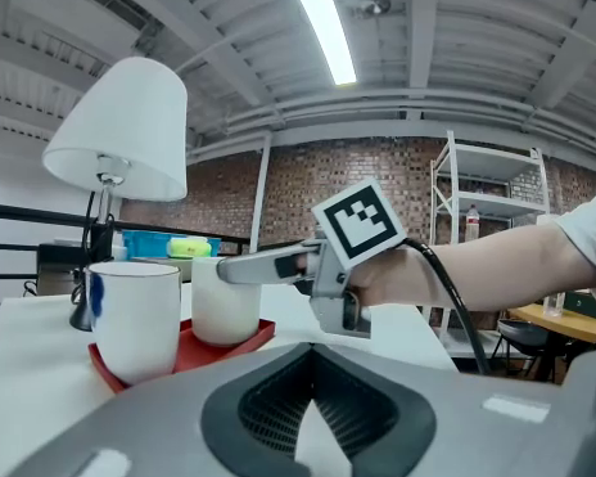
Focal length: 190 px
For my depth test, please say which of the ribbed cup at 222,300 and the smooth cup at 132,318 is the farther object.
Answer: That's the ribbed cup.
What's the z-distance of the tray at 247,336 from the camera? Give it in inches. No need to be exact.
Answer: Roughly 8 in.
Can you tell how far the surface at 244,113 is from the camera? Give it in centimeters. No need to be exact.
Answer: 242 cm from the camera.
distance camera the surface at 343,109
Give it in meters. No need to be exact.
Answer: Estimated at 2.11 m.
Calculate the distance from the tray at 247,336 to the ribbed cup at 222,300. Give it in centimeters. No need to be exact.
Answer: Around 6 cm.
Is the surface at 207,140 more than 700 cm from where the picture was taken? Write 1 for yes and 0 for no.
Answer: 0
